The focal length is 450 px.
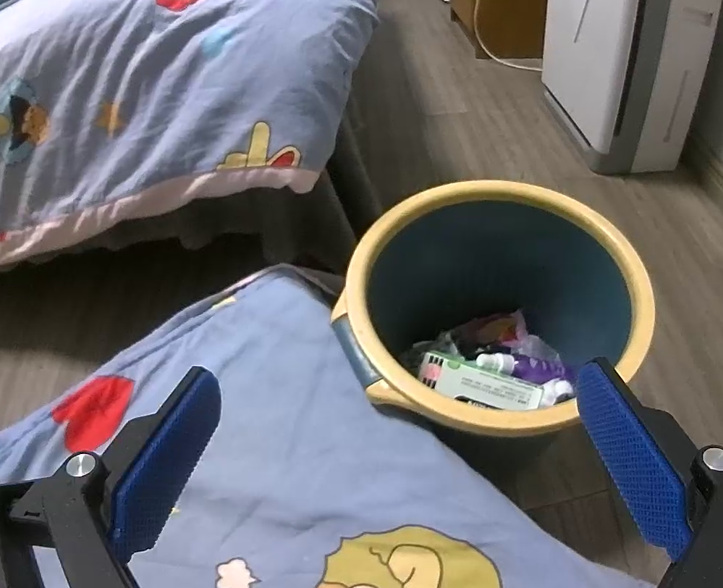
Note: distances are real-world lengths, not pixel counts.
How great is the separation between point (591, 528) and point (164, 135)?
25.45 inches

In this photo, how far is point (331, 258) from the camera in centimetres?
60.2

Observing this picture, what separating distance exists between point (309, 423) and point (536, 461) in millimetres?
327

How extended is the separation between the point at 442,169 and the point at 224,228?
0.50 m

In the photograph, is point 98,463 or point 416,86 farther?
point 416,86

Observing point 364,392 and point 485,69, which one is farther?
point 485,69

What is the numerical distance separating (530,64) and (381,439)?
131.4 centimetres

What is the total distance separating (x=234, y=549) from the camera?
269 mm

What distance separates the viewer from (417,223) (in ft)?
1.39

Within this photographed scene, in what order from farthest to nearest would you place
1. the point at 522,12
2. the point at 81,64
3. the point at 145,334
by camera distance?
1. the point at 522,12
2. the point at 145,334
3. the point at 81,64

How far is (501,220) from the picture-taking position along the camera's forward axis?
0.44 metres

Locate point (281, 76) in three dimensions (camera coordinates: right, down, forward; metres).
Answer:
(-0.070, -0.179, 0.338)

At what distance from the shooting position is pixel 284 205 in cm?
53.3

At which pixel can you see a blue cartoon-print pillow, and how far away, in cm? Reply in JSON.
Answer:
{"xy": [271, 460], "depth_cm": 30.8}

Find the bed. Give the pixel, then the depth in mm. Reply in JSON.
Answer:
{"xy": [74, 70], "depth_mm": 416}

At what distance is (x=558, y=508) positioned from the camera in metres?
0.46

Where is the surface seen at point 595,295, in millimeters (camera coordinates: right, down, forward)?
(233, 6, 405)

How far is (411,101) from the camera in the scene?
1.08 m

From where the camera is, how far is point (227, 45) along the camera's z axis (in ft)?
1.14
